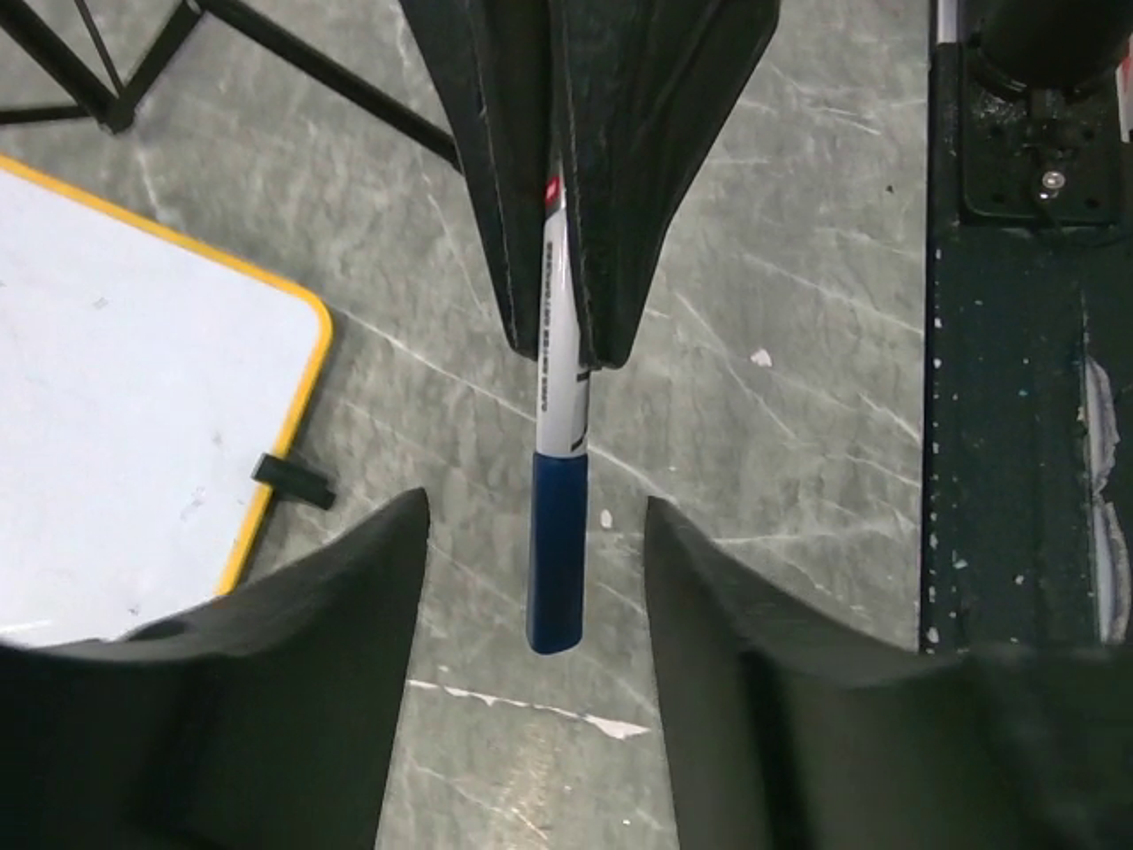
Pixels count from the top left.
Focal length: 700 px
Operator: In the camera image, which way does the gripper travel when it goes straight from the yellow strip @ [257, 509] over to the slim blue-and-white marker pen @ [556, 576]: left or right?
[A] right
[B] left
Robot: A
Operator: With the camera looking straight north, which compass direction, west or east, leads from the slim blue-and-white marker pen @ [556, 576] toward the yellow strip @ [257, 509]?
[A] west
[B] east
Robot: A
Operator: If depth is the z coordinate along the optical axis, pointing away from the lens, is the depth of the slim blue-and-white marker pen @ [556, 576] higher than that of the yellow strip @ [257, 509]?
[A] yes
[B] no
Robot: B
